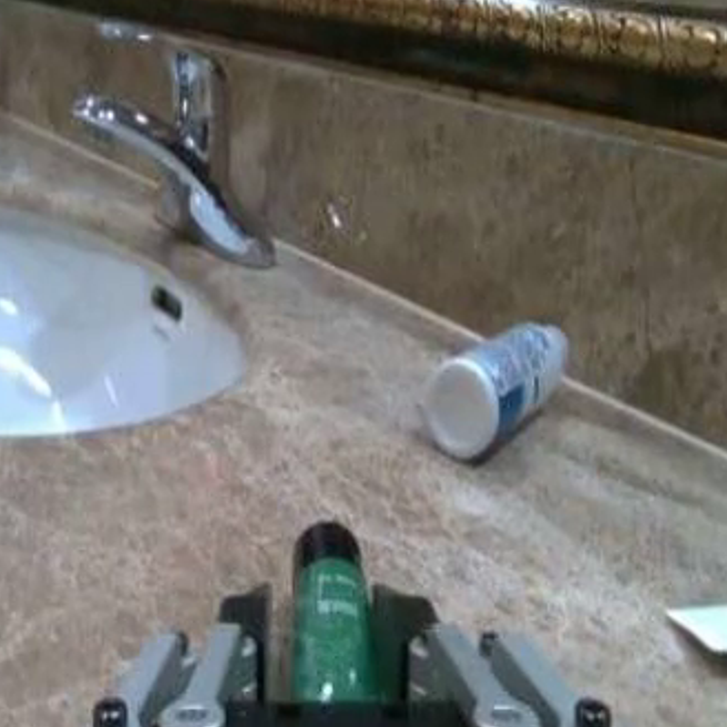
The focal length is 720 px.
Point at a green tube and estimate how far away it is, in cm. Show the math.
Position in the image: (333, 659)
Opposite edges: (295, 612), (369, 612)
Size in the image = 369 − 295 = 74 px
Physical size ≈ 2.1 cm
Depth = focal length × physical size / size in the image = 720 × 2.1 / 74 = 20.4 cm
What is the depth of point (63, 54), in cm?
91.3
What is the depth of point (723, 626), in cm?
26.1
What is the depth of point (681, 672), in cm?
24.4
